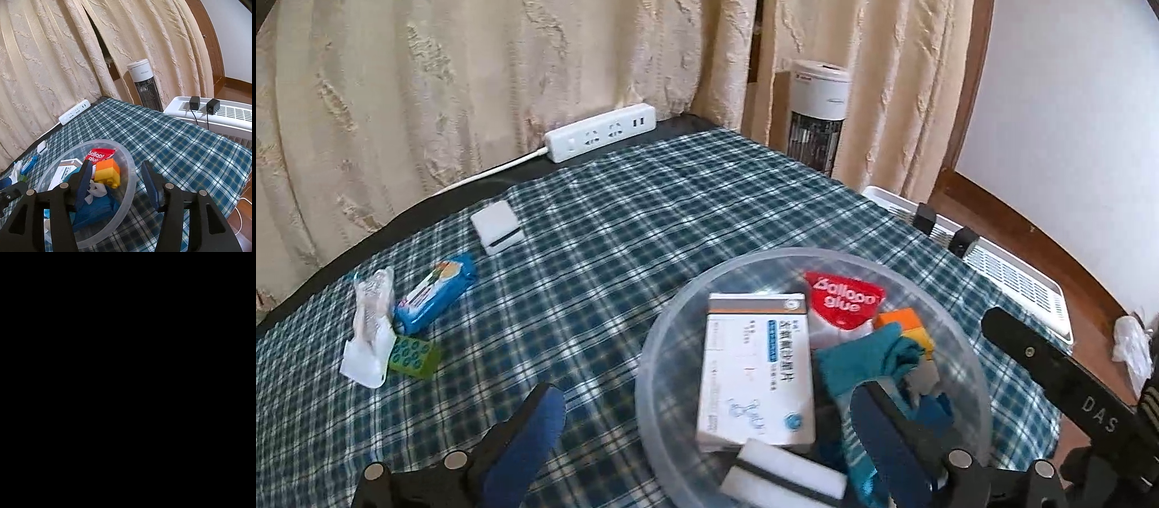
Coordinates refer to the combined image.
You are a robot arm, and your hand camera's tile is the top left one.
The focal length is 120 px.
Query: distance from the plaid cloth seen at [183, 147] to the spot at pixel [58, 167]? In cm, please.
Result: Approximately 26.7 centimetres.
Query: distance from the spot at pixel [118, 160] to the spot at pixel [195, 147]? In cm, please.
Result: Approximately 14.3 centimetres.
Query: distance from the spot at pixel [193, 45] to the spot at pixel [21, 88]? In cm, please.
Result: Approximately 125.5 centimetres.
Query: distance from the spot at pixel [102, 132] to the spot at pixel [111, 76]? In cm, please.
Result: Approximately 40.7 centimetres.
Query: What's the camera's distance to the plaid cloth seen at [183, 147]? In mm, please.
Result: Looks like 191 millimetres.
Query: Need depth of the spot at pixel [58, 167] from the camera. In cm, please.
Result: 23.2 centimetres.
